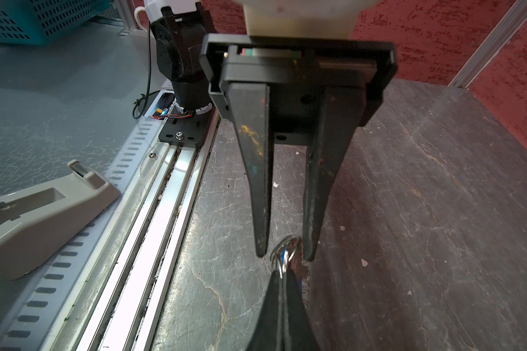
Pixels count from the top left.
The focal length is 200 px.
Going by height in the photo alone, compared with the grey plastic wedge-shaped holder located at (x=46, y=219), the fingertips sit lower.
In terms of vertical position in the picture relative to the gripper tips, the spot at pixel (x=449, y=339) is further down.
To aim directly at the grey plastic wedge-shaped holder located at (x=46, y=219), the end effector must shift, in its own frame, down.
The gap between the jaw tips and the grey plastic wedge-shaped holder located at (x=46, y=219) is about 259 mm.
